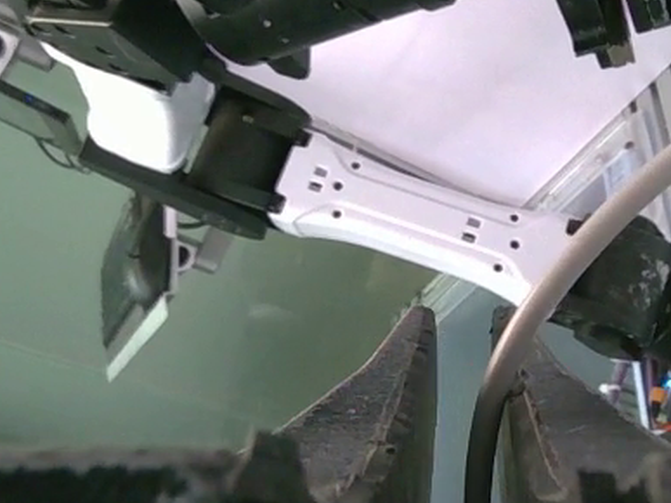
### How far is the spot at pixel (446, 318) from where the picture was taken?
38.3 in

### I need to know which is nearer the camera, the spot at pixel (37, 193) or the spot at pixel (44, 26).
the spot at pixel (44, 26)

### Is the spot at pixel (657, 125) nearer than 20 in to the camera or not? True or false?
false

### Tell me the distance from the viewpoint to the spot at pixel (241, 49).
9.4 in

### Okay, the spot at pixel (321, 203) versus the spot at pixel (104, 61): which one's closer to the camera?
the spot at pixel (104, 61)

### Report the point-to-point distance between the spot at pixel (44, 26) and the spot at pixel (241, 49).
2.9 in

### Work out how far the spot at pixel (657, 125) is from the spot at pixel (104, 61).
22.4 in

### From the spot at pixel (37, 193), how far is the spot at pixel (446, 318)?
32.7 in

